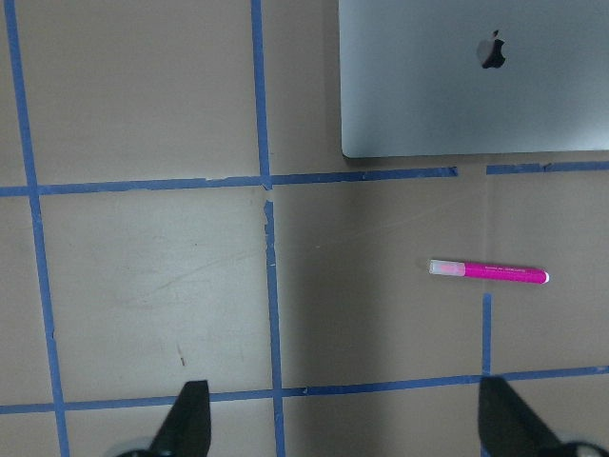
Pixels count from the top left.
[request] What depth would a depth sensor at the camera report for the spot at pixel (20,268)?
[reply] ~46.4 cm
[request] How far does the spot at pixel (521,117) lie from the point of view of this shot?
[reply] ~46.4 cm
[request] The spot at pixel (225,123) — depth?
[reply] ~45.5 cm
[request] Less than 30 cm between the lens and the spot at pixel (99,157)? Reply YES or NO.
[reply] NO
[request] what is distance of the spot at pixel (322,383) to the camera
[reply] ~50.1 cm
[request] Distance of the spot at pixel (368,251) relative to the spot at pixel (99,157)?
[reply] ~30.0 cm
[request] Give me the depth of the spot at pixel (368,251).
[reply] ~48.2 cm
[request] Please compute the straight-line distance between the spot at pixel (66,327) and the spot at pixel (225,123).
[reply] ~28.0 cm
